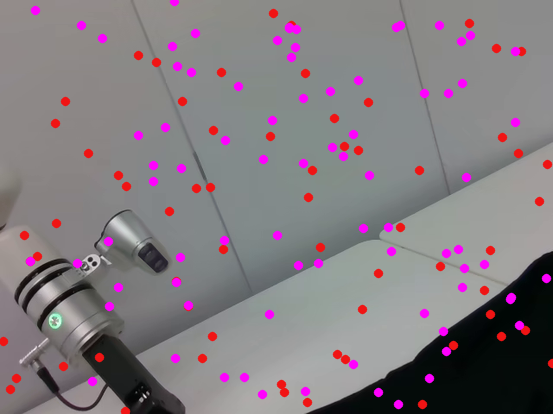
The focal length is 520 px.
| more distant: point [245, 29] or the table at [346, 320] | point [245, 29] |
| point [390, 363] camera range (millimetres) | 521 |
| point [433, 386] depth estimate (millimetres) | 462 |
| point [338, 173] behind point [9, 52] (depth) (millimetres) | 175 |
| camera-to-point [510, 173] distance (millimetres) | 876 |
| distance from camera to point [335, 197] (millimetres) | 874 |
